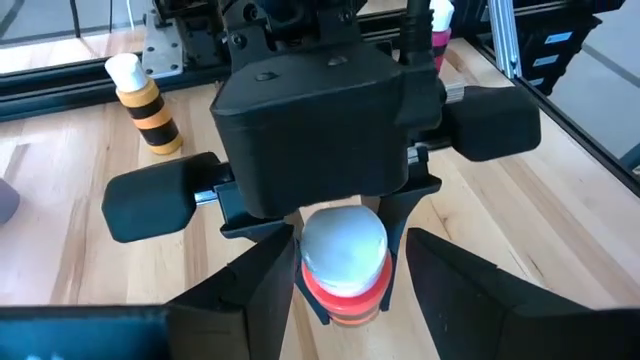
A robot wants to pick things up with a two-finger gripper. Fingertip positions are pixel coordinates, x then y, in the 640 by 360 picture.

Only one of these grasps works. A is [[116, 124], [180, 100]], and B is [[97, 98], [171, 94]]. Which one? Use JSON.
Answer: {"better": "B", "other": "misses"}

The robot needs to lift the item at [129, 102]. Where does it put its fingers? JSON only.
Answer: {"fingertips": [[106, 103], [166, 80]]}

